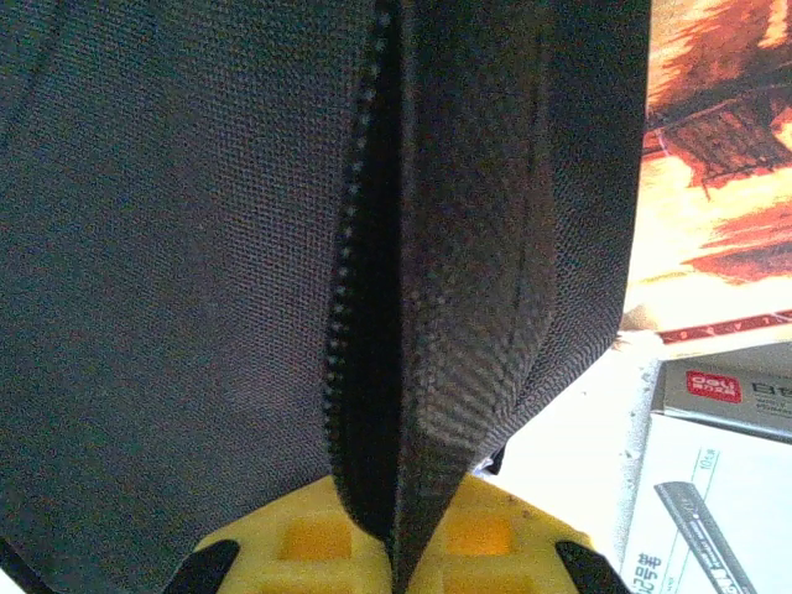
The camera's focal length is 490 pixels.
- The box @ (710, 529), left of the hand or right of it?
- right
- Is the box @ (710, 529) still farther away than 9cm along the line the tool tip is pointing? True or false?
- false
